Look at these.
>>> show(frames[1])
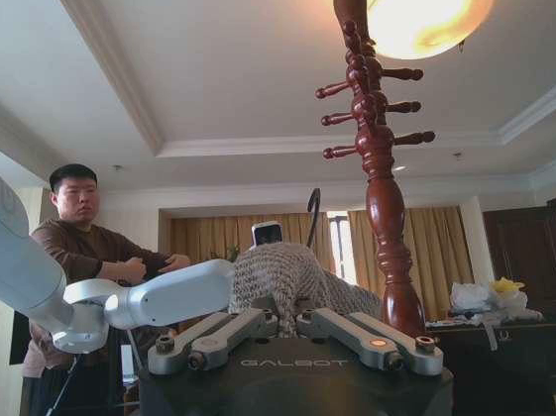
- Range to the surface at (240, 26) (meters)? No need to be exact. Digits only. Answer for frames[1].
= 2.4
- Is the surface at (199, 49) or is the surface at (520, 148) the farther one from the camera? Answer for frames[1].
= surface at (520, 148)
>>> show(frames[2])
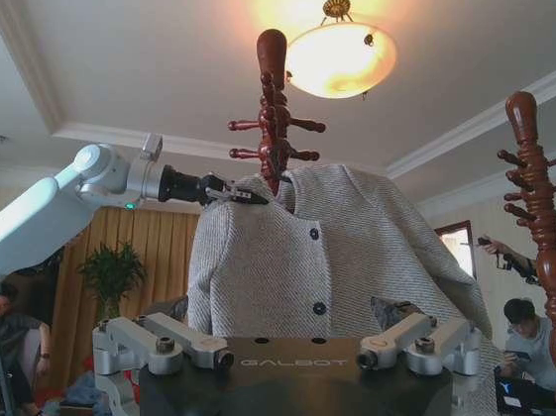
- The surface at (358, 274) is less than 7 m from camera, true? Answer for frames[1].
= yes
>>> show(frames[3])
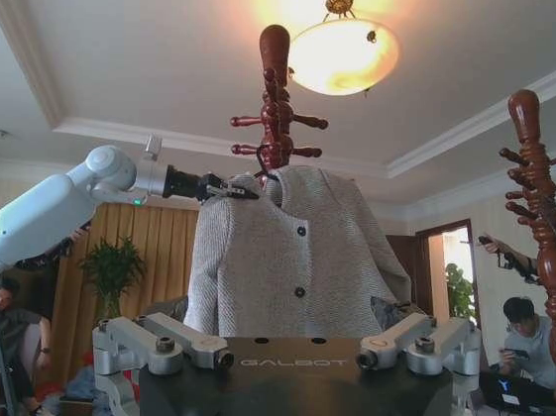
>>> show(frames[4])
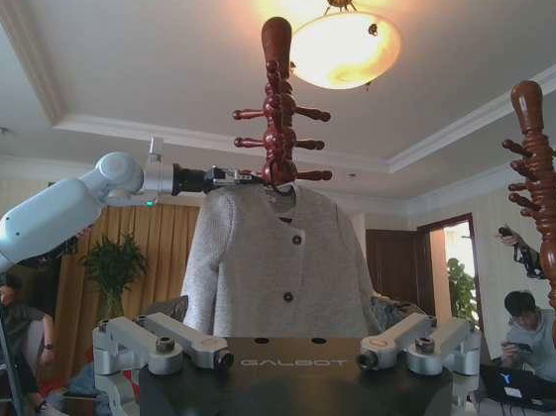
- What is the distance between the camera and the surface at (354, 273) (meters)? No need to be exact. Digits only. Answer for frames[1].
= 5.3
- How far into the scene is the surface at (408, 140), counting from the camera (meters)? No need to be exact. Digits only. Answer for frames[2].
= 3.7
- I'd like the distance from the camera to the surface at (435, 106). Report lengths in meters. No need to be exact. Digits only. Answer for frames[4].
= 3.2
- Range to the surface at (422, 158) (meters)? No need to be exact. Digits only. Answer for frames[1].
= 4.3
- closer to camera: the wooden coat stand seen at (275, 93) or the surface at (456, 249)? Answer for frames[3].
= wooden coat stand seen at (275, 93)
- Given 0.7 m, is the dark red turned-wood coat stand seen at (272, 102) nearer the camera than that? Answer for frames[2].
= no
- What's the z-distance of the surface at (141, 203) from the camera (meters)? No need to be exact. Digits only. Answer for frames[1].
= 4.7
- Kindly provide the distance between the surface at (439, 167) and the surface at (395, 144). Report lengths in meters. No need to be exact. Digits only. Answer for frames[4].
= 0.7
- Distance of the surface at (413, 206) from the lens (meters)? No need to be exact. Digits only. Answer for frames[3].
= 5.5
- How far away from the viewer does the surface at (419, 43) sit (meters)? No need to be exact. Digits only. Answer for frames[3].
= 2.4
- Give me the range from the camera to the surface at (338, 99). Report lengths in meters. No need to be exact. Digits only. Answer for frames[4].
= 3.2
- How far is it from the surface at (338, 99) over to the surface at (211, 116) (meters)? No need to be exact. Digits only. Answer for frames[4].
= 1.1
